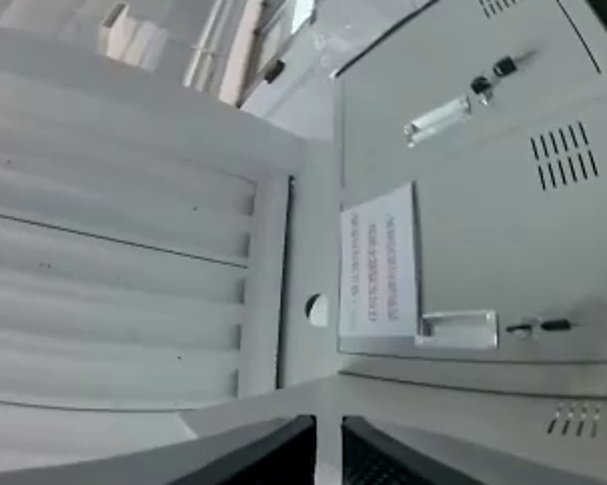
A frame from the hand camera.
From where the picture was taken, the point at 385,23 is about 553 millimeters away.
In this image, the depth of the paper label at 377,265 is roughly 426 millimeters.
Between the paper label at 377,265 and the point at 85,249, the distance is 1241 millimeters.
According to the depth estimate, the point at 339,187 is 541 millimeters from the camera.
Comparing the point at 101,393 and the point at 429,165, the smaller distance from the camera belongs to the point at 429,165.
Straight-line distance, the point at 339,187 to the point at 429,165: 186 millimeters.
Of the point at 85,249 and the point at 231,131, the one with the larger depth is the point at 231,131.
